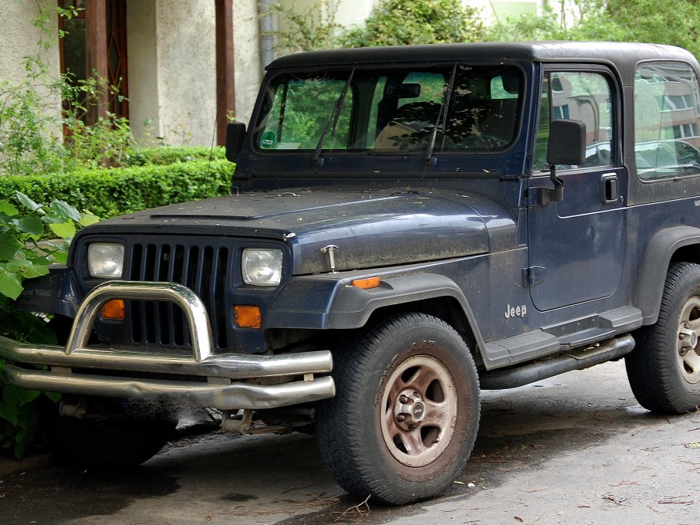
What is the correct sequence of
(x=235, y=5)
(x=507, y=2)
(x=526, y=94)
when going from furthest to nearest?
(x=507, y=2)
(x=235, y=5)
(x=526, y=94)

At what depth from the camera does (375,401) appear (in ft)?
24.2

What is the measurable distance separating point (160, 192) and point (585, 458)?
28.7ft

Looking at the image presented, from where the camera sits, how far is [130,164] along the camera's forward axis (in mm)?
19241

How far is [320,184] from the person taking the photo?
954cm

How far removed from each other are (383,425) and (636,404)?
13.2 feet

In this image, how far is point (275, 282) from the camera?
7.26m

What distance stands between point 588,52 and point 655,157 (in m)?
1.04

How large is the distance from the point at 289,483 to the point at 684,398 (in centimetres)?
287

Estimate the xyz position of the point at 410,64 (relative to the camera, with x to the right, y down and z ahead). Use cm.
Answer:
(33, -107, 944)

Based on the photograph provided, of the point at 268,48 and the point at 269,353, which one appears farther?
the point at 268,48

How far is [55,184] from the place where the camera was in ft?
50.3

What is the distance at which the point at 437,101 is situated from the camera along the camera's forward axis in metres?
9.28

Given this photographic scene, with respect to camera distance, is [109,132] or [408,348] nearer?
[408,348]

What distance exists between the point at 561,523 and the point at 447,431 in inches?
29.4

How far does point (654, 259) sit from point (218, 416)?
9.51 ft

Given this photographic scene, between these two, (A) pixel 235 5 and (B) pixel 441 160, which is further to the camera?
(A) pixel 235 5

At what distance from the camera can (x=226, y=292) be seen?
734cm

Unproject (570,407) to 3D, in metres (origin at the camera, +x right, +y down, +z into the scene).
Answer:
(1.41, 0.92, 11.14)

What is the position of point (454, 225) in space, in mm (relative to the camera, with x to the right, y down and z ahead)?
(492, -177, 8251)

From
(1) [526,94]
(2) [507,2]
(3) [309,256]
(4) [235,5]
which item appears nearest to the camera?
(3) [309,256]

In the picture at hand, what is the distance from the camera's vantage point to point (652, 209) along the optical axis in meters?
10.2

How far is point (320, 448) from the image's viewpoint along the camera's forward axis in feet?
24.3
